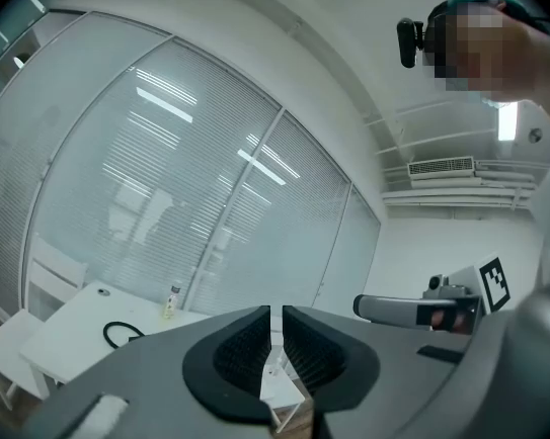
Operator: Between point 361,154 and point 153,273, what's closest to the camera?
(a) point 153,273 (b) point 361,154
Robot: a
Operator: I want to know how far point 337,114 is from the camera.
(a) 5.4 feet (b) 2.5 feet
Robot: a
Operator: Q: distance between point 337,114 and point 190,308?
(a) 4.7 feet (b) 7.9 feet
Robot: b
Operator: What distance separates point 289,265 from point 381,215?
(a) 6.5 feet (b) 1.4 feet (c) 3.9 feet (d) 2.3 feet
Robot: a
